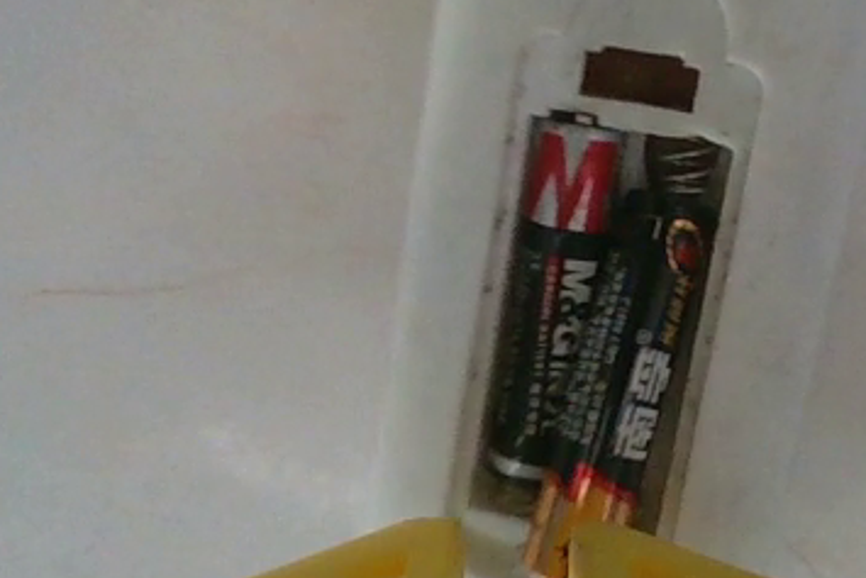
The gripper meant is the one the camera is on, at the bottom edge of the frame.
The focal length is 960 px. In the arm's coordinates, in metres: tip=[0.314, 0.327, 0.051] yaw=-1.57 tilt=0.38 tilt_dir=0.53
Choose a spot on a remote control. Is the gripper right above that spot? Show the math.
Remote control: at (840, 128)
Spot straight below the gripper: (543, 503)
Error right in the image ≈ 0.030 m
Error up in the image ≈ 0.043 m
Image right, in the arm's axes = (cos(yaw), sin(yaw)) = (cos(-1.57), sin(-1.57)) = (0.001, -1.000)
Image up, in the arm's axes = (-sin(yaw), cos(yaw)) = (1.000, 0.001)
Move = error right · image right + error up · image up = 0.030 · (0.001, -1.000) + 0.043 · (1.000, 0.001) = (0.043, -0.030) m
Goal = tip + move = (0.314, 0.327) + (0.043, -0.030) = (0.357, 0.297) m
Distance to move = √(0.043² + (-0.030)²) = 0.052 m
Lined up (within 0.02 m)? 0.052 ≥ 0.02, so no
